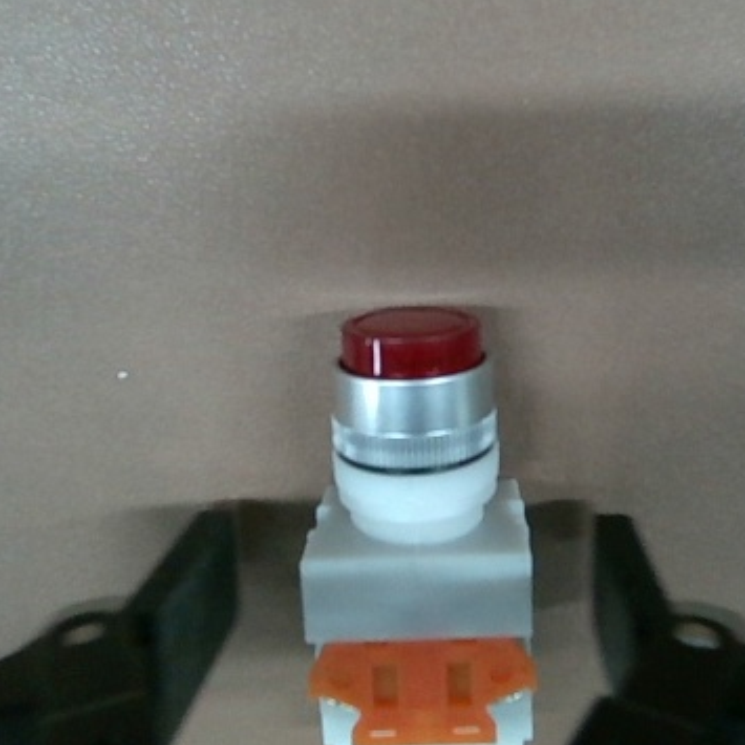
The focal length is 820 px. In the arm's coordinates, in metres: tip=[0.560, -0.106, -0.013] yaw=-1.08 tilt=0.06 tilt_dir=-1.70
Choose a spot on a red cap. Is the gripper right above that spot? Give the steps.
Red cap: pixel (408, 343)
Spot straight below the gripper: (413, 576)
Error right in the picture ≈ 0.001 m
Error up in the picture ≈ 0.055 m
Picture right, in the arm's axes = (cos(yaw), sin(yaw)) = (cos(-1.08), sin(-1.08)) = (0.471, -0.882)
Picture up, in the arm's axes = (-sin(yaw), cos(yaw)) = (0.882, 0.471)
Move = error right · picture right + error up · picture up = 0.001 · (0.471, -0.882) + 0.055 · (0.882, 0.471) = (0.049, 0.025) m
Target = tip + move = (0.560, -0.106) + (0.049, 0.025) = (0.609, -0.081) m
Distance to move = √(0.049² + 0.025²) = 0.055 m
Lined up (within 0.02 m)? 0.055 ≥ 0.02, so no
